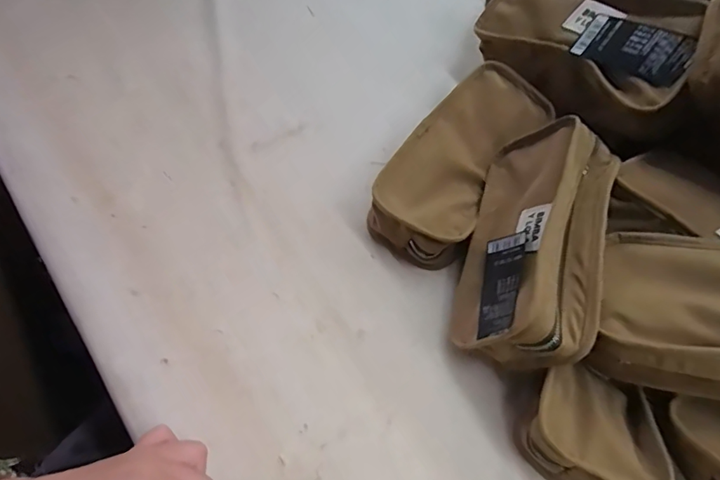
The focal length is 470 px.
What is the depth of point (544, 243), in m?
0.325
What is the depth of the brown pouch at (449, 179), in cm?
42.0
